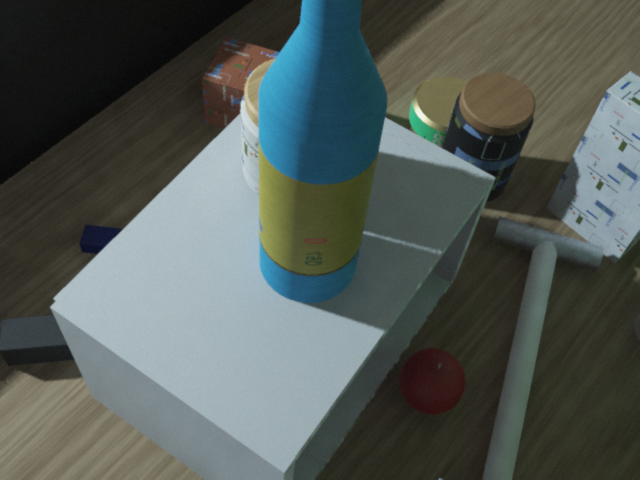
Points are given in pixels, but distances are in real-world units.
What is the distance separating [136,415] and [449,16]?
0.653 meters

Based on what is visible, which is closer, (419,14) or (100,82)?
(100,82)

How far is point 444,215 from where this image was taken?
0.662 meters

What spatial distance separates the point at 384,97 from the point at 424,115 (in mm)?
447

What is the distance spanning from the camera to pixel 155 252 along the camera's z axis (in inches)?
24.67

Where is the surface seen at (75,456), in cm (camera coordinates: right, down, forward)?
(-21.5, 19.1, 71.2)

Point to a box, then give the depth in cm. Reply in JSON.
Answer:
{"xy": [606, 174], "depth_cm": 79.2}

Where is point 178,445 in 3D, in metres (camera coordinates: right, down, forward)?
(-0.118, 0.171, 0.673)

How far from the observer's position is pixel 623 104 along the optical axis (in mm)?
728

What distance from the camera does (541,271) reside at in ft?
2.674

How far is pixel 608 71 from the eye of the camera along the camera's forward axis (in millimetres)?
1011

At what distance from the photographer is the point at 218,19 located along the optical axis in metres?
1.055

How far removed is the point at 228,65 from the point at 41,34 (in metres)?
0.193

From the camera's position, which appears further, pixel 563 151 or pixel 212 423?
pixel 563 151

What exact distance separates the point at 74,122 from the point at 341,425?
0.482 m

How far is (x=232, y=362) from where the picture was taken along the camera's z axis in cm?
58.1

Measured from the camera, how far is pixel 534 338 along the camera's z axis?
77.5 cm

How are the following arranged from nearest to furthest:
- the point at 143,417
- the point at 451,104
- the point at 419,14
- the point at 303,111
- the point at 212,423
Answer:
the point at 303,111 < the point at 212,423 < the point at 143,417 < the point at 451,104 < the point at 419,14
